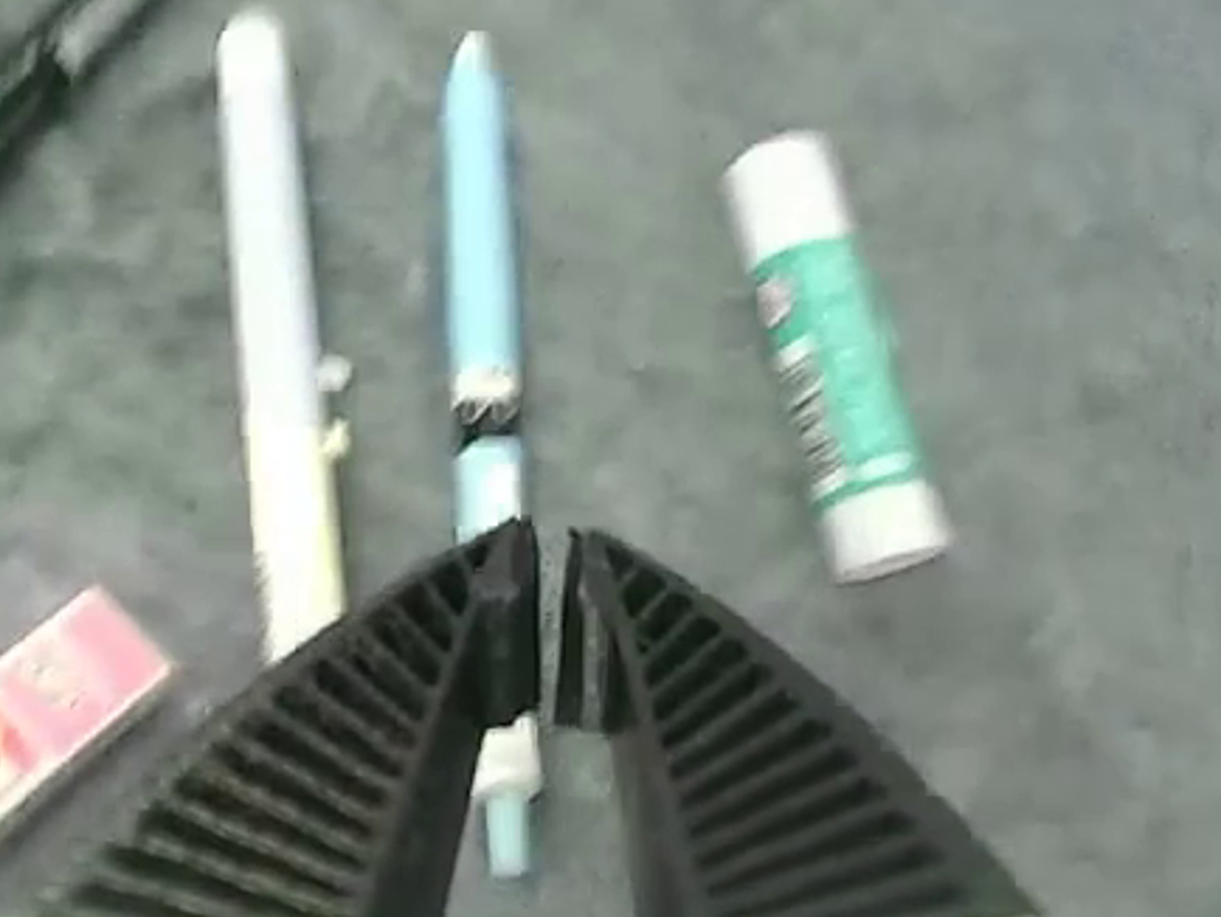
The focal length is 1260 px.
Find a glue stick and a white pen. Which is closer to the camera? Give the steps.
Glue stick: pixel (831, 358), depth ≈ 22.7 cm
White pen: pixel (271, 316), depth ≈ 20.0 cm
Compare the depths: 20.0 < 22.7
Answer: white pen
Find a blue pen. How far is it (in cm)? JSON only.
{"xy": [474, 260], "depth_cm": 21.9}
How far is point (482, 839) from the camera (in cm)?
18.8
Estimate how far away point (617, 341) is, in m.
0.23
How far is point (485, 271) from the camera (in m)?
0.22
